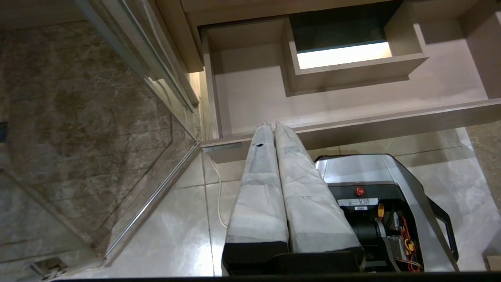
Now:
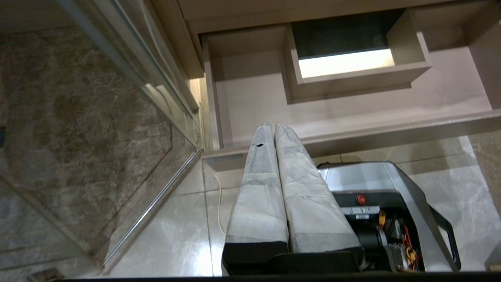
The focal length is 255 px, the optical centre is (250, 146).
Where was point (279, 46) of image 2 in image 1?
[278, 38]
